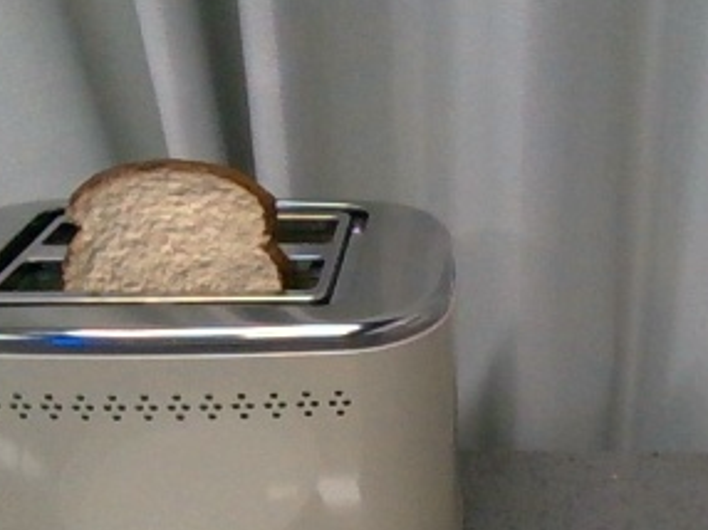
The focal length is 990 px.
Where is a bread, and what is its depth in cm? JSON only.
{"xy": [167, 229], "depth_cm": 43.2}
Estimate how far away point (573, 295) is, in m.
0.617
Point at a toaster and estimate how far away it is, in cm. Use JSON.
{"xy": [167, 471], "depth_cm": 42.3}
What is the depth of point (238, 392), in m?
0.405
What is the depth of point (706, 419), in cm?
65.1
